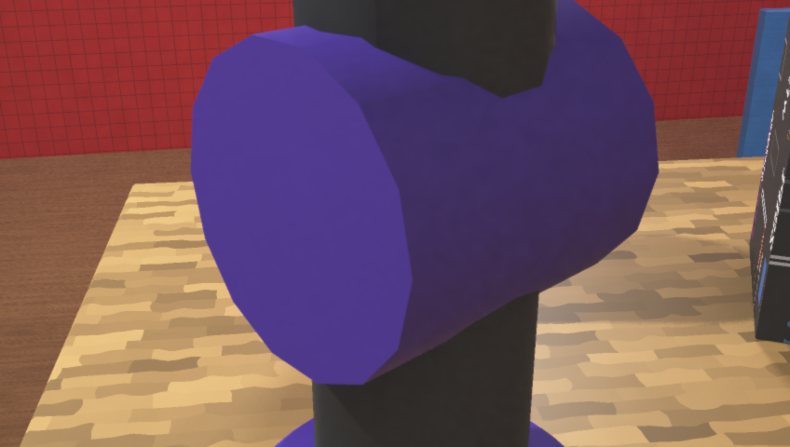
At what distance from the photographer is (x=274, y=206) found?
173 mm

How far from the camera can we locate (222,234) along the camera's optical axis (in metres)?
0.192

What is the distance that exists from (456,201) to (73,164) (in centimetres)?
332.9

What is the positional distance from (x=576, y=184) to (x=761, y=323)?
0.221m

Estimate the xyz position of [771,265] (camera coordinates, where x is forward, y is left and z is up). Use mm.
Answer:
(348, -149, -17)

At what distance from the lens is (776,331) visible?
14.08 inches

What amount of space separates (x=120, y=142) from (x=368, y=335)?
3.379 metres

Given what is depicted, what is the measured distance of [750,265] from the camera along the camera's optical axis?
16.72 inches

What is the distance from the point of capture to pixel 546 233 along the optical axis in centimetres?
17.2

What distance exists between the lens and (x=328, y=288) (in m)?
0.167

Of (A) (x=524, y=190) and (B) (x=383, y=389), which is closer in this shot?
(A) (x=524, y=190)

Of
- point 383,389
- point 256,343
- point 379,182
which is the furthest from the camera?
point 256,343

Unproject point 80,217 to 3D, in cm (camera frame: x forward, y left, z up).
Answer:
(279.0, 99.9, 1.9)

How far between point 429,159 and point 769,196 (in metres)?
0.276

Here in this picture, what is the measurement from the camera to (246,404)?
32.1cm

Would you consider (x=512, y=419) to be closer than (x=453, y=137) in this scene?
No

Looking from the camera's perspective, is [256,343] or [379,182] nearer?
[379,182]

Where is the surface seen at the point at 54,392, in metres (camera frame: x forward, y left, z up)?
(0.329, 0.128, -0.063)

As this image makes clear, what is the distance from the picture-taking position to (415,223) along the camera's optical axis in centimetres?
14.7

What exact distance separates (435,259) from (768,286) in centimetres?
24.7

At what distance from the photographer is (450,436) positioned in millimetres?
191

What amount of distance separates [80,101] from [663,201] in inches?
122.12

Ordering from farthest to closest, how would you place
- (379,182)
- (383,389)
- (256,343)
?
(256,343) > (383,389) > (379,182)
